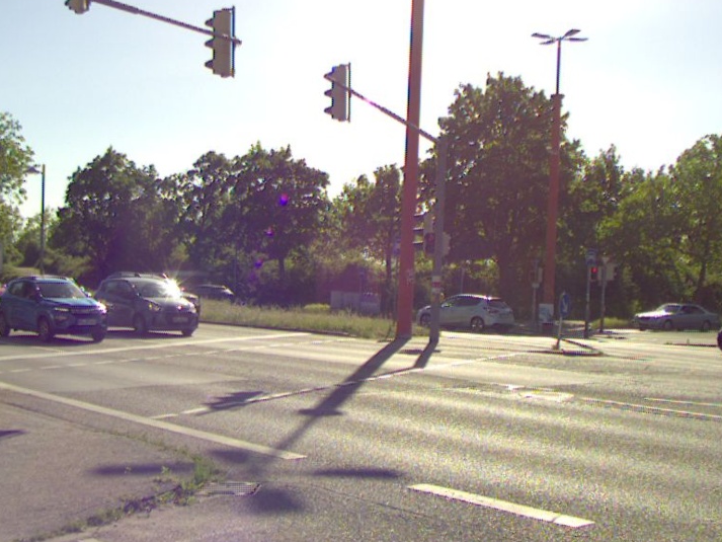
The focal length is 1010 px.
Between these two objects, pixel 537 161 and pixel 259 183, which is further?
pixel 259 183

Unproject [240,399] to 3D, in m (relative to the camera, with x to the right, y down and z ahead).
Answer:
(-1.57, 1.61, 12.93)

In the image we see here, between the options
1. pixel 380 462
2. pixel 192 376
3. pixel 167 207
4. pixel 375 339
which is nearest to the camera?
pixel 380 462

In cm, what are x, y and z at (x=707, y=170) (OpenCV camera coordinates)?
(2009, -559, 6288)

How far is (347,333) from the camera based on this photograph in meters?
28.6

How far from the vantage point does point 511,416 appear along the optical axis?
12.4 metres

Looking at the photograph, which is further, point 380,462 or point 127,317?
point 127,317

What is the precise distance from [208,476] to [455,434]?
347 cm

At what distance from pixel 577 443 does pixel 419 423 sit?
1782 mm

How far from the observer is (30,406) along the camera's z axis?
38.1ft

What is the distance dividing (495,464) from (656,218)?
2249 inches

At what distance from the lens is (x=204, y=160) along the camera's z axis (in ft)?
256

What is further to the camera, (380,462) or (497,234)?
(497,234)

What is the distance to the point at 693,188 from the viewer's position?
6448cm

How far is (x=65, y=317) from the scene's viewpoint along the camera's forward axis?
74.5ft

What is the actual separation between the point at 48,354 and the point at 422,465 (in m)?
12.0

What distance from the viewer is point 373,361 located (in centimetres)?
1946

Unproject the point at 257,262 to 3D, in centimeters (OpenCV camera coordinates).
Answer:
(-827, -62, 7911)

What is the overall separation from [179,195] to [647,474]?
7156 centimetres

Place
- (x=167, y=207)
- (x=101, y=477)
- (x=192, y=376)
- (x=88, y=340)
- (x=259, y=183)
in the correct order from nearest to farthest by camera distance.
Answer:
(x=101, y=477) < (x=192, y=376) < (x=88, y=340) < (x=259, y=183) < (x=167, y=207)

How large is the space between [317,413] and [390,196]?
51.8 m

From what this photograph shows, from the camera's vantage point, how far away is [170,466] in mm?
8045

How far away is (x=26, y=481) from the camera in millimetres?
7216
